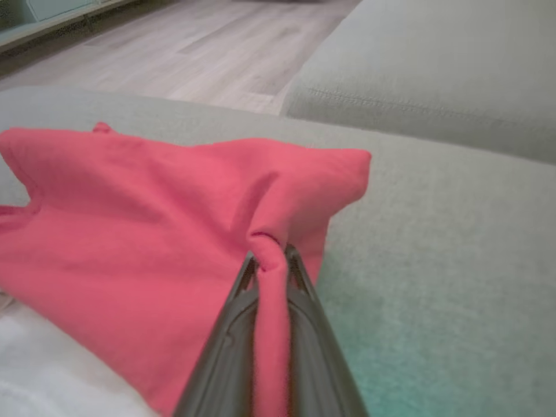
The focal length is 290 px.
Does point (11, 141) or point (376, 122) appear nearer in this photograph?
point (11, 141)

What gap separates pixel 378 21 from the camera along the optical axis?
552 mm

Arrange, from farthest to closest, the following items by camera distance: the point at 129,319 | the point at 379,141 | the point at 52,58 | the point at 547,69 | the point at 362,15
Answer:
1. the point at 52,58
2. the point at 362,15
3. the point at 547,69
4. the point at 379,141
5. the point at 129,319

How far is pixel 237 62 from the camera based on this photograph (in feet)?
4.635

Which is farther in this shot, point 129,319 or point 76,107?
point 76,107

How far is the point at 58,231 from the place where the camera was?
0.134 m

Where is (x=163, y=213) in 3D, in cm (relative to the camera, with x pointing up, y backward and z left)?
(-0.2, -13.1, 5.3)

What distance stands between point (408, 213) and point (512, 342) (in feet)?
0.278

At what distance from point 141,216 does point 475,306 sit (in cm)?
16.5

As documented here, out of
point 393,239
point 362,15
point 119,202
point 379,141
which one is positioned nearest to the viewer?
point 119,202

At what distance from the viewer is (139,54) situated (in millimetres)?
1572

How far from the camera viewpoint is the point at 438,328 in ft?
0.415

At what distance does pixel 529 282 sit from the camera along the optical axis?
0.471ft

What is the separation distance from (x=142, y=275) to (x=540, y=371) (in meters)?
0.173

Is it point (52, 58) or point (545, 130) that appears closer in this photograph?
point (545, 130)

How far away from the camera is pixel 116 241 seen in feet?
0.417

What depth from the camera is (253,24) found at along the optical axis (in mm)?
1857

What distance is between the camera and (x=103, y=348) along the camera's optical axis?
100 mm

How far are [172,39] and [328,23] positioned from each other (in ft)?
3.054

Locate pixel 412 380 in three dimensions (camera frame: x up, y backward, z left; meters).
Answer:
(-0.070, -0.112, -0.055)

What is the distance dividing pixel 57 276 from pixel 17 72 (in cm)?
208.7

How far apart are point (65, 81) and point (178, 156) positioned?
1649 mm

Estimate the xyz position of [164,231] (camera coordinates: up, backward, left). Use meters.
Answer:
(-0.011, -0.128, 0.052)
